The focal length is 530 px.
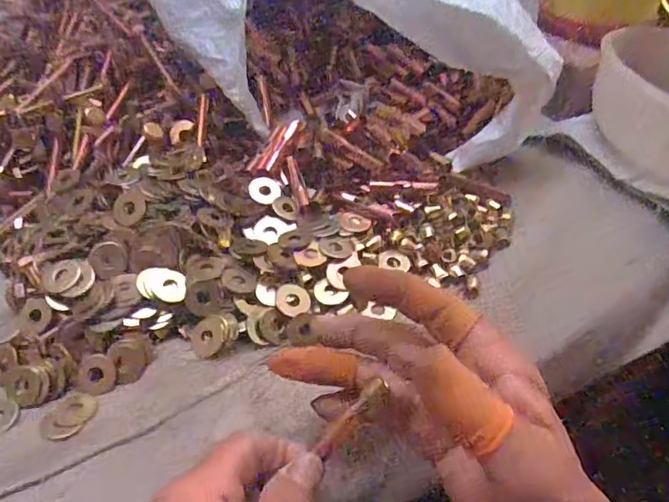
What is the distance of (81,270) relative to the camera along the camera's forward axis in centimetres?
29.7

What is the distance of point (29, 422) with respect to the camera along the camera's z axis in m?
0.27

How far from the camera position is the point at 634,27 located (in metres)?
0.41

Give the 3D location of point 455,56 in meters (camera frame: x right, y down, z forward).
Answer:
(0.080, -0.128, 0.351)

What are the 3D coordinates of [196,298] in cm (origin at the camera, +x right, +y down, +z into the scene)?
(-7.8, 2.7, 29.8)

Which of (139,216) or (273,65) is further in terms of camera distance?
(273,65)

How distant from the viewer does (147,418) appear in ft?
0.90

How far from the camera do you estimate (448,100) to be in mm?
382

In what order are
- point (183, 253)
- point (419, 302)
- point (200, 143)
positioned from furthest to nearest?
point (200, 143)
point (183, 253)
point (419, 302)

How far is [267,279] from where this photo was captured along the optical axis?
0.32 meters

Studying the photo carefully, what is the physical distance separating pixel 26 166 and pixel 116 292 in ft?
0.48

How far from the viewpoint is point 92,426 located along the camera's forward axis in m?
0.27

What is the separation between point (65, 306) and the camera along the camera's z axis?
29.4 cm

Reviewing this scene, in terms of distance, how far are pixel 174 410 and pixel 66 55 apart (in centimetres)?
29.9

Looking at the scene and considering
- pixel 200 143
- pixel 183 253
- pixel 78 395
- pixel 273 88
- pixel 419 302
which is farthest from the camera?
pixel 273 88

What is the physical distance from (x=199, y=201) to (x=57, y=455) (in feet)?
0.53

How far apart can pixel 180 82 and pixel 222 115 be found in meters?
0.05

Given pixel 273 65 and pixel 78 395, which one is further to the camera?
pixel 273 65

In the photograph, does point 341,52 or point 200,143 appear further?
point 341,52

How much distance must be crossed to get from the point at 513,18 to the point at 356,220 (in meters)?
0.16

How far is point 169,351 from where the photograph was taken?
0.30m

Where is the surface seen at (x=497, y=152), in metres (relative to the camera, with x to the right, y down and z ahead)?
(0.114, -0.069, 0.371)

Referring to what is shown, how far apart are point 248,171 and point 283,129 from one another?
42 millimetres
